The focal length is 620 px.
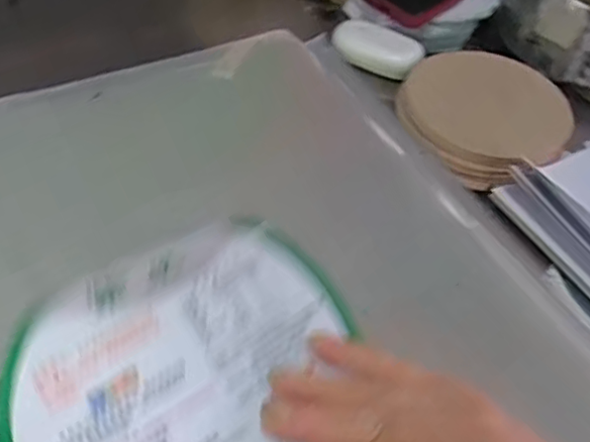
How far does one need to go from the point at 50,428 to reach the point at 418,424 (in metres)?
0.134

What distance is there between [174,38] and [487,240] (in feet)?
1.432

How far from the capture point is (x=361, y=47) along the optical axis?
655 millimetres

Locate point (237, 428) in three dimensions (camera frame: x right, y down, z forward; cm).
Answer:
(-2.3, 8.2, 24.5)

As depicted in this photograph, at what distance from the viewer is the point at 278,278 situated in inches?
11.12

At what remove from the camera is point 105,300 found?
0.251 meters

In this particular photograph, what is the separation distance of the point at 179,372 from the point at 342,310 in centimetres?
8.1

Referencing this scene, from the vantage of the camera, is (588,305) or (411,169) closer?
(588,305)

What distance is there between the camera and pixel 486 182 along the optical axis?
0.544 meters

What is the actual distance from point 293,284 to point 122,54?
536mm

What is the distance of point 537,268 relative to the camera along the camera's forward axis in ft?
1.653

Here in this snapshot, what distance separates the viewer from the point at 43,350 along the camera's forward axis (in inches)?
9.30

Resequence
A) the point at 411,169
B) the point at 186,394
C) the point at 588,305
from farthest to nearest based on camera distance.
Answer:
the point at 411,169 > the point at 588,305 > the point at 186,394

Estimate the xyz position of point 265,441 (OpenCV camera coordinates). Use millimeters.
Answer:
(-12, 87, 245)

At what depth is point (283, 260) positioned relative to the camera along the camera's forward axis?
28.6cm

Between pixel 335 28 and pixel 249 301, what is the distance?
47.0cm

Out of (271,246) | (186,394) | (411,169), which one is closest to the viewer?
(186,394)

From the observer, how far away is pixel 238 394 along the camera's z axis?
256 mm

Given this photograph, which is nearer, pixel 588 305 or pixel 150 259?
pixel 150 259

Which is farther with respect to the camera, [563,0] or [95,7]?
[95,7]

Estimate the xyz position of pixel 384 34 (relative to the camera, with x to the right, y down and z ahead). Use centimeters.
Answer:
(9.4, -19.7, 65.5)

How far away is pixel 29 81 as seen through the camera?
2.293 ft

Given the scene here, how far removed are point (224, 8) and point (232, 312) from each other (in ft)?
1.794
